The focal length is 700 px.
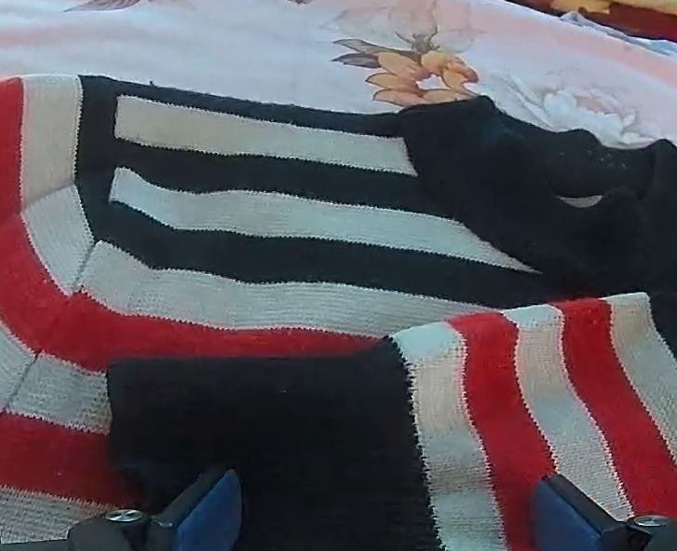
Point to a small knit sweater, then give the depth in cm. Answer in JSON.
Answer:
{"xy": [220, 233], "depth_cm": 21.0}

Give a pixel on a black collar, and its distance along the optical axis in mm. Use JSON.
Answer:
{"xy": [573, 206], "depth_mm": 254}

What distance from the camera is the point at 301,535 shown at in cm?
14.1

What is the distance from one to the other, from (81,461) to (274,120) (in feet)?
0.498

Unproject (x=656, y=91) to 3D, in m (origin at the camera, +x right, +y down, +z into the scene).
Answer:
(0.183, -0.110, 0.366)

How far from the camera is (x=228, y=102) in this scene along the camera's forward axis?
10.12 inches

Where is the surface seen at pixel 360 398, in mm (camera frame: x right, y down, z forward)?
(5, 29, 162)

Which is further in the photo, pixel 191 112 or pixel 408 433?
pixel 191 112

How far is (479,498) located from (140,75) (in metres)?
0.219

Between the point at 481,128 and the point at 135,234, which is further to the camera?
the point at 481,128

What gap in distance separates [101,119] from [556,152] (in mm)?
179

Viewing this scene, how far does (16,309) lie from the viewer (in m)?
0.172

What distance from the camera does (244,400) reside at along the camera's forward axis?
6.12 inches

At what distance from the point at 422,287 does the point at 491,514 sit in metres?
0.081

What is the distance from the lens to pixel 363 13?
1.163ft

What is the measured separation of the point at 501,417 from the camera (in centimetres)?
16.8

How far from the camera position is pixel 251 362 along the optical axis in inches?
6.46

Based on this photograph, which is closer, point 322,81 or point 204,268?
point 204,268

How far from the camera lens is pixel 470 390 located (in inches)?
6.70
